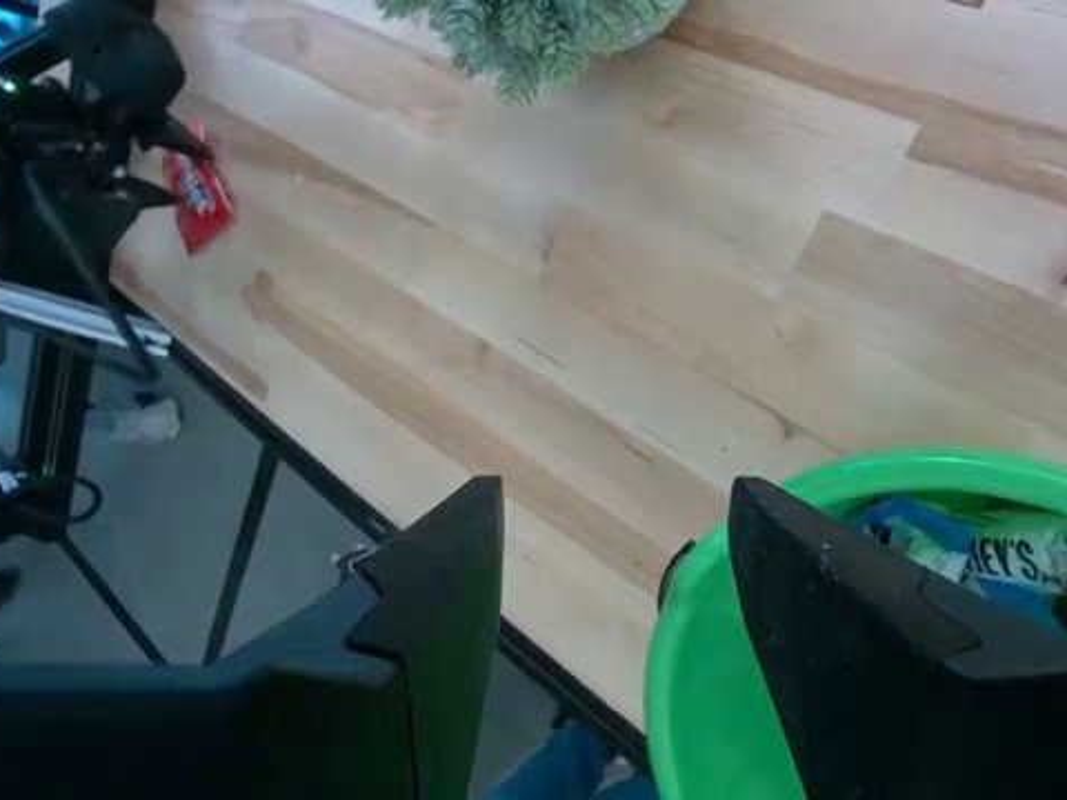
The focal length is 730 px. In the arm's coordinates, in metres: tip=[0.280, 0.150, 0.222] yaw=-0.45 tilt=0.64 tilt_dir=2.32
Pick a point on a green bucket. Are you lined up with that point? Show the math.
Green bucket: at (721, 758)
Where the gripper would land, going straight down: (913, 374)
Offset right in the picture ≈ -0.033 m
Offset up in the picture ≈ -0.121 m
Picture right, in the arm's axes = (cos(yaw), sin(yaw)) = (cos(-0.45), sin(-0.45)) = (0.900, -0.435)
Picture up, in the arm's axes = (-sin(yaw), cos(yaw)) = (0.435, 0.900)
Move = offset right × picture right + offset up × picture up = -0.033 × (0.900, -0.435) + (-0.121) × (0.435, 0.900) = (-0.082, -0.095) m
Target = tip + move = (0.280, 0.150) + (-0.082, -0.095) = (0.198, 0.055) m
Distance to move = √((-0.082)² + (-0.095)²) = 0.125 m
Lined up (within 0.02 m)? 0.125 ≥ 0.02, so no
